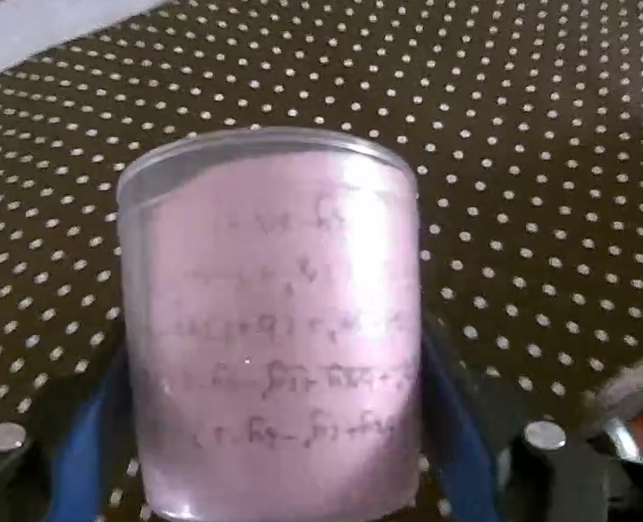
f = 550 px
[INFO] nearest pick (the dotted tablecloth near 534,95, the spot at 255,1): The dotted tablecloth near 534,95.
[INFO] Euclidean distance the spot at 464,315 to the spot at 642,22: 20.6 cm.
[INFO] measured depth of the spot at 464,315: 18.5 cm.
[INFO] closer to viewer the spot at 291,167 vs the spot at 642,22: The spot at 291,167.
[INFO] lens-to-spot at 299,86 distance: 23.3 cm.
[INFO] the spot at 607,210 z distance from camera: 19.8 cm.
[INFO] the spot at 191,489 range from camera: 8.5 cm.
